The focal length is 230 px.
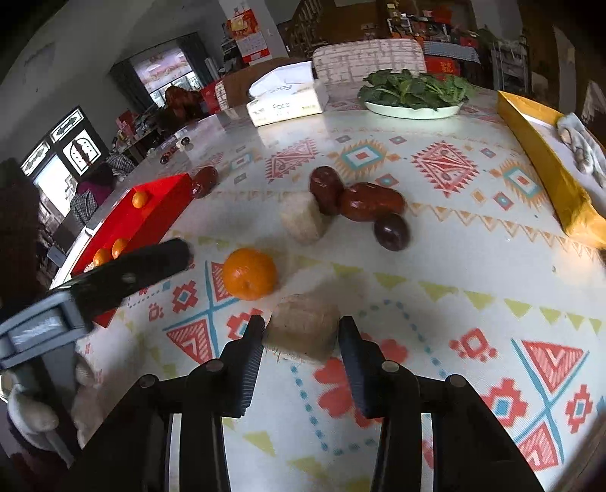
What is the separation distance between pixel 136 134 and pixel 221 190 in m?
4.31

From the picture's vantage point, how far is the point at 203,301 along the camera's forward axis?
0.18 meters

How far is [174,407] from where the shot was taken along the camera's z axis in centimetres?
6.0

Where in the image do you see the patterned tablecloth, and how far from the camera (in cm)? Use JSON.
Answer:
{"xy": [474, 288], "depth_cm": 11.5}

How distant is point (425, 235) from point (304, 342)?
0.375ft

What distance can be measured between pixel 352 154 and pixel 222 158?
23.6cm

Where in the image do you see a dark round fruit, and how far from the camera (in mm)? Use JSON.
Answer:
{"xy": [392, 232], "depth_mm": 134}

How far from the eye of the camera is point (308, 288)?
6.13 inches

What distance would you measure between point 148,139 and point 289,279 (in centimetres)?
431.8

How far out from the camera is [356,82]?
470 millimetres

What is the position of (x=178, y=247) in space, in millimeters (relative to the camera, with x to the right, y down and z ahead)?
(-62, -7, 109)

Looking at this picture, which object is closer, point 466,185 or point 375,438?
point 375,438

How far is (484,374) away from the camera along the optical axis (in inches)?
3.34

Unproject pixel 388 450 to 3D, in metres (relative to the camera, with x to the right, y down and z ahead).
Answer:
(0.023, 0.049, 0.042)

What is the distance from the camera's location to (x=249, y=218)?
0.22 metres

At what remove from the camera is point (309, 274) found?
162 mm

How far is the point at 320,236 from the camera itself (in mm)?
177

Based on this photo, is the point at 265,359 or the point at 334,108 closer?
the point at 265,359

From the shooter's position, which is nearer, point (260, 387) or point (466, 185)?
point (260, 387)
